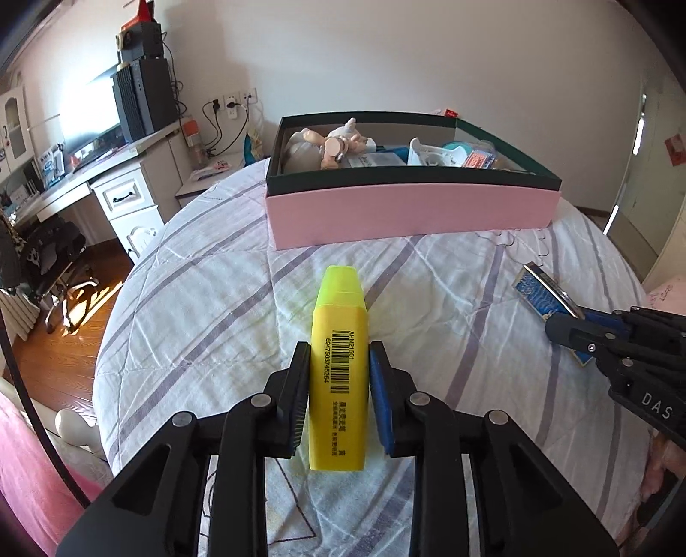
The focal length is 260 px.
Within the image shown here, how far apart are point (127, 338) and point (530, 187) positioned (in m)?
0.346

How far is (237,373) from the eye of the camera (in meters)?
0.124

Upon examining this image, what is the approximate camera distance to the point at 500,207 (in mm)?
194

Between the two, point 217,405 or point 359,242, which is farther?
point 359,242

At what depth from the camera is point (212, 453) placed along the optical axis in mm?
64

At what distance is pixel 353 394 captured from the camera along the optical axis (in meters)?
0.099

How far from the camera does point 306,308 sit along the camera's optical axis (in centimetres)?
15.5

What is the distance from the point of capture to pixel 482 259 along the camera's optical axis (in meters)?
0.182

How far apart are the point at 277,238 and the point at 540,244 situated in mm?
238

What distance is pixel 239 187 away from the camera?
0.275 metres

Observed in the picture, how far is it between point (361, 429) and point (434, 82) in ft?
5.100

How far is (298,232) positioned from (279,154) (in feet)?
0.331

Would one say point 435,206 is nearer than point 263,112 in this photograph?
Yes

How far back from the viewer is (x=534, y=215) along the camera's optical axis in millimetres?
204

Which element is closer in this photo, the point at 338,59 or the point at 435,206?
the point at 435,206

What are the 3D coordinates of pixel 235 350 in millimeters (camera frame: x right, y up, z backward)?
(-56, -38, -134)

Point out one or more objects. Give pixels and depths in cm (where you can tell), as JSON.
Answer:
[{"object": "office chair", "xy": [52, 248]}, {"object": "pink box", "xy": [407, 211], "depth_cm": 18.9}, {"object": "speaker", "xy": [142, 103]}, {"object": "yellow highlighter", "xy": [339, 339], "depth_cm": 11.2}]

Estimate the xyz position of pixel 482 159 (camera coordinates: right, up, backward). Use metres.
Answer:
(0.123, 0.104, -0.181)
